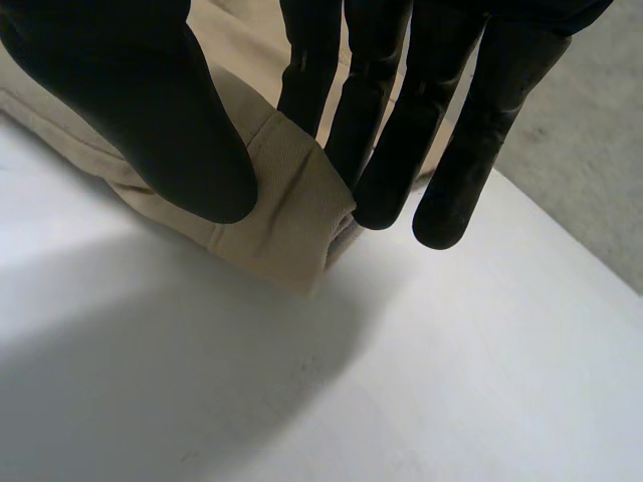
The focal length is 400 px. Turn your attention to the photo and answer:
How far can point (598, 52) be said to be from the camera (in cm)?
50.9

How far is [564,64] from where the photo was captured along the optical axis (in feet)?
1.744

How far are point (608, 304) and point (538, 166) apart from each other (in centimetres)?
22.7

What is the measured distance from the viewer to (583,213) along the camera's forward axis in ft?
1.832

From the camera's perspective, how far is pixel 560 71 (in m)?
0.536

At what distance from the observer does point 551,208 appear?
22.78 inches

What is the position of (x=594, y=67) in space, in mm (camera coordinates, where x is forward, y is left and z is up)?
(515, -363, 223)

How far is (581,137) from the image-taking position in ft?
1.769

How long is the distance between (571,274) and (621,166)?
7.89 inches

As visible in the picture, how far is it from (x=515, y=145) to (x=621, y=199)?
0.155m

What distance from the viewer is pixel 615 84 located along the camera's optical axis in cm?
50.7

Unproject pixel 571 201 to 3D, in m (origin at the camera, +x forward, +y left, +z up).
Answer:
(0.563, -0.363, 0.052)

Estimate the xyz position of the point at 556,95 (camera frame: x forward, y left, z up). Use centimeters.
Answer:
(54.5, -33.1, 19.7)

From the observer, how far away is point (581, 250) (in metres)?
0.527

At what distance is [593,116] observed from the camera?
1.729ft
